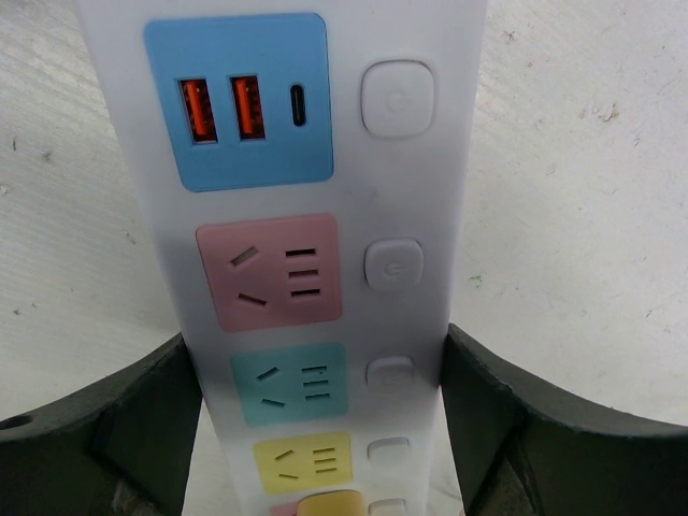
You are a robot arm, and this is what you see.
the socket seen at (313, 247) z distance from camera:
0.103m
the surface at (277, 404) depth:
0.131m
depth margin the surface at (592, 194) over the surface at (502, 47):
0.028m
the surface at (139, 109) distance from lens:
0.082m
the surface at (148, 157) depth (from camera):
0.087m
